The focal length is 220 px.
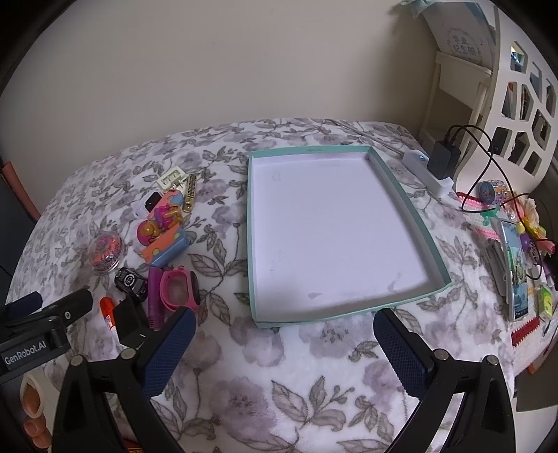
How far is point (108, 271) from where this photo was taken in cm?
25.4

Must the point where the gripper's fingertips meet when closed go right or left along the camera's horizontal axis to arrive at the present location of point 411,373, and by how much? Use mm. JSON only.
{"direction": "right", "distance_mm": 50}

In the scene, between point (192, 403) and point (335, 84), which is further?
point (335, 84)

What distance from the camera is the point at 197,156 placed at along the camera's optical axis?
416mm

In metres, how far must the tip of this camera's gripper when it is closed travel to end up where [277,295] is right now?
0.107

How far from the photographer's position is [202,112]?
0.487 m

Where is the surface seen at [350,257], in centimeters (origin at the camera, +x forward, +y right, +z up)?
(25.5, 8.3, -1.4)

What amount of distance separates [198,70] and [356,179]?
0.493 metres

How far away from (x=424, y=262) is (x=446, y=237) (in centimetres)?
7.7

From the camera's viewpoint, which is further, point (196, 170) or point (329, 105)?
point (329, 105)

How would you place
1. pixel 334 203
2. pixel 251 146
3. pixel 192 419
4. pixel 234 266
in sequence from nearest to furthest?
pixel 192 419 < pixel 234 266 < pixel 334 203 < pixel 251 146

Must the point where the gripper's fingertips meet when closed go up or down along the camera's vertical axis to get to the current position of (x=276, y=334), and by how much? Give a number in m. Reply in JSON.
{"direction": "down", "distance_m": 0.056}

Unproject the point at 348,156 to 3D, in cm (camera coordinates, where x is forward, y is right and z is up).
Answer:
(37.4, 12.5, 17.0)

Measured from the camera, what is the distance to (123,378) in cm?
4.7

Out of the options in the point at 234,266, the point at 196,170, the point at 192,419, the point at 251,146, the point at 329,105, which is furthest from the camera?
the point at 329,105

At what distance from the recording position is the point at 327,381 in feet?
0.585

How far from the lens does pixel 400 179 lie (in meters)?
0.344

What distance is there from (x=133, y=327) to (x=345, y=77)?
668mm

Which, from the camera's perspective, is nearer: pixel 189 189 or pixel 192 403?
pixel 192 403

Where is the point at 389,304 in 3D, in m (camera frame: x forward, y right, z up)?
(0.207, 0.116, -0.063)

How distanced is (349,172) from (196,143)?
37.1 centimetres

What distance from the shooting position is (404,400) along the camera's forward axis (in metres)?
0.153

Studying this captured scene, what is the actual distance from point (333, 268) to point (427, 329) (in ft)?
0.458

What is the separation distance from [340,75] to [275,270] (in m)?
0.524

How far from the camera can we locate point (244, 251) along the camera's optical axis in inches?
10.70

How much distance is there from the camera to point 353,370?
183mm

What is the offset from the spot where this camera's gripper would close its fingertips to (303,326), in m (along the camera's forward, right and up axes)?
(0.085, 0.021, -0.048)
